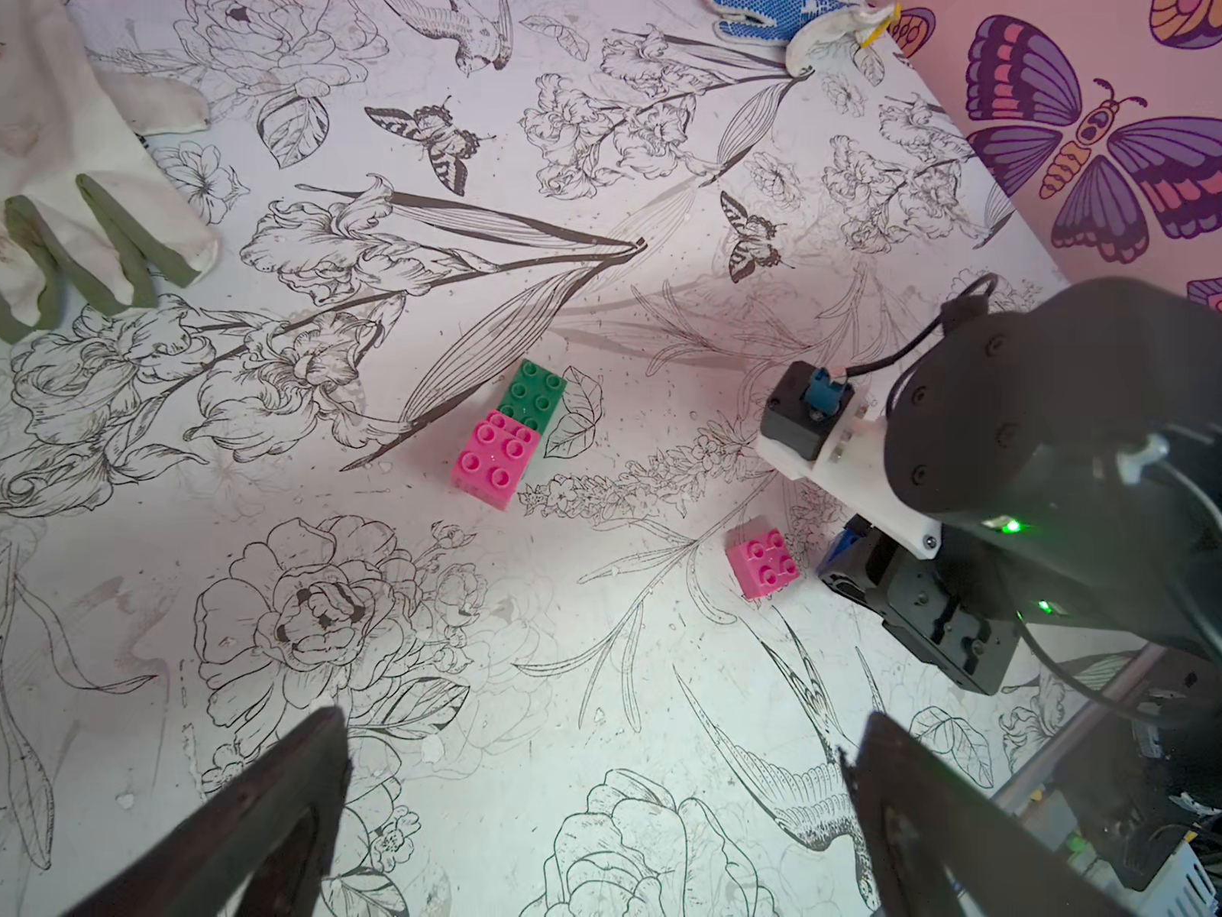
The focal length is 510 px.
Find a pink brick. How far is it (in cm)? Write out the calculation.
Pixel: (762, 565)
Endpoints: (736, 576), (788, 553)
Apparent span = sqrt((788 - 736)**2 + (576 - 553)**2) = 57 px
True span ~ 3.5 cm
Depth = focal length * true span / apparent span = 510 * 3.5 / 57 = 31.3 cm
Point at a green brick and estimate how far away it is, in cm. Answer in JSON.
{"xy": [533, 393], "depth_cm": 31.6}
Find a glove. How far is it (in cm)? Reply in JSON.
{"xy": [34, 196], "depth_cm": 28.7}
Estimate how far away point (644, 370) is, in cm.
36.7
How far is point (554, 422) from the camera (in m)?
0.335
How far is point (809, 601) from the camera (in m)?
0.337
